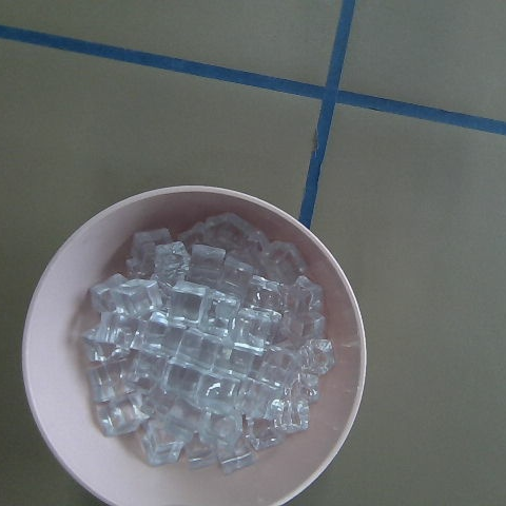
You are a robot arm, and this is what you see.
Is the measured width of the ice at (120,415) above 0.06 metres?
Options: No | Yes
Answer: No
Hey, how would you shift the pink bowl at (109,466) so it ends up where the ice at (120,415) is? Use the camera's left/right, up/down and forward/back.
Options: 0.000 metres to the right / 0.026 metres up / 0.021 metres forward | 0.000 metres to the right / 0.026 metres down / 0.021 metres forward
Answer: 0.000 metres to the right / 0.026 metres up / 0.021 metres forward
